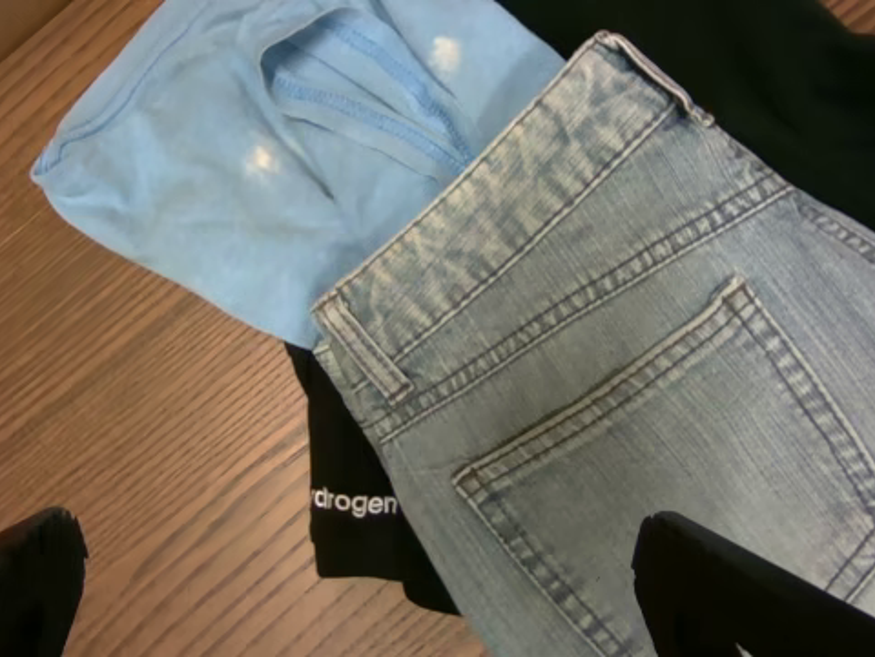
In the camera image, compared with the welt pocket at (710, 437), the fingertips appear lower.
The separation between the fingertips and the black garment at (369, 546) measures 17.6 cm.
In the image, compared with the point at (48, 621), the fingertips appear higher.
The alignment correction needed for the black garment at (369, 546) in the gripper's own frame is 0.4 cm right and 12.5 cm down.
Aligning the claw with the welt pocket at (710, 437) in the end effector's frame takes 13.1 cm right and 5.8 cm down.
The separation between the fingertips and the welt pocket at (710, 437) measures 18.1 cm.
